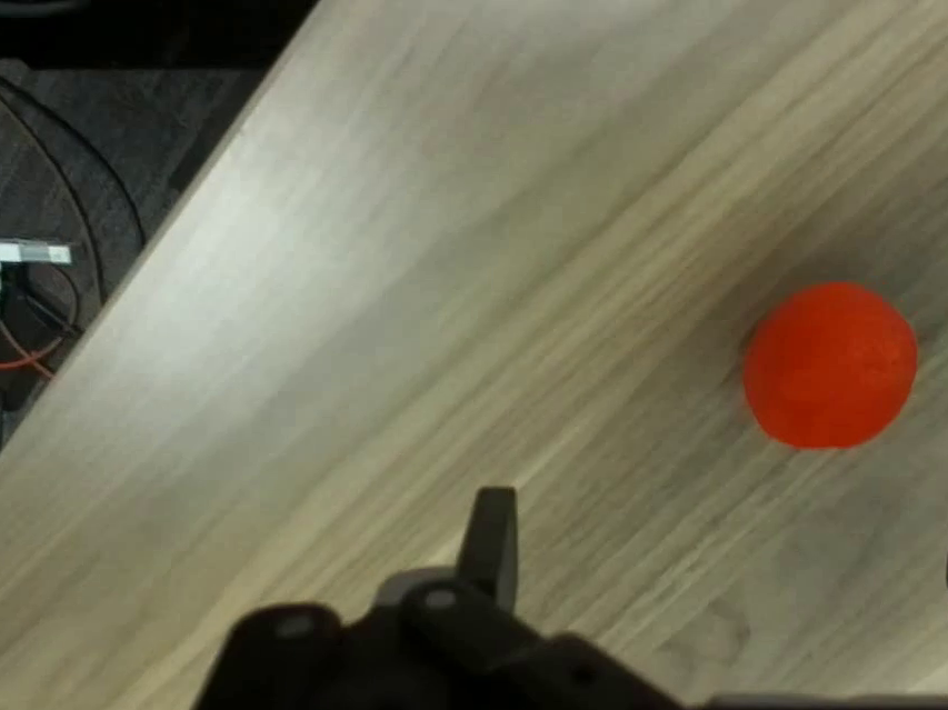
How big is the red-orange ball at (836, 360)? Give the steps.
Actual span ~ 4.5 cm
Opposite edges: (766, 431), (891, 307)
Apparent span = sqrt((891 - 766)**2 + (431 - 307)**2) = 176 px
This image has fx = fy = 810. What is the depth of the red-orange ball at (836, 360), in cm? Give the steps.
Depth = focal length * actual span / apparent span = 810 * 4.5 / 176 = 20.7 cm
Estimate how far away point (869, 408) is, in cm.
20.3
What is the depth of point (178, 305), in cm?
24.2
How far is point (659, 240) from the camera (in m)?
0.230
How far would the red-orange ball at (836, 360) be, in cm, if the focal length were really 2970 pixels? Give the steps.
Depth = focal length * actual span / apparent span = 2970 * 4.5 / 176 = 75.9 cm
